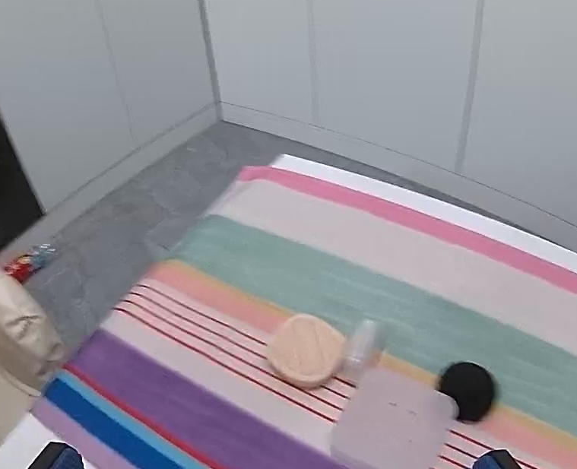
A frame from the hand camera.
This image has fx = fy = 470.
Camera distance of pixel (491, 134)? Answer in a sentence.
Pixel (491, 134) is at a depth of 43 in.
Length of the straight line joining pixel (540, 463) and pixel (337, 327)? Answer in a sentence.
A string stretched from pixel (540, 463) to pixel (337, 327) would measure 9 in.
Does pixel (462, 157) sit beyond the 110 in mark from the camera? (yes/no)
no
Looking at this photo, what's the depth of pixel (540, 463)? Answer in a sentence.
Pixel (540, 463) is at a depth of 12 in.
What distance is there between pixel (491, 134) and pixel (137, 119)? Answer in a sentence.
From pixel (491, 134) to pixel (137, 119) it is 41 in.
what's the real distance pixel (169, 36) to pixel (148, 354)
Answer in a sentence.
The Euclidean distance from pixel (169, 36) to pixel (148, 354) measures 49 in.
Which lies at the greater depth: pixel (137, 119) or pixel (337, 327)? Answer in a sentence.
Of the pair pixel (137, 119) and pixel (337, 327), the one farther out is pixel (137, 119).
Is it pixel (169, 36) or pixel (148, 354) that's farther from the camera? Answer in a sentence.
Of pixel (169, 36) and pixel (148, 354), the one sitting further away is pixel (169, 36).
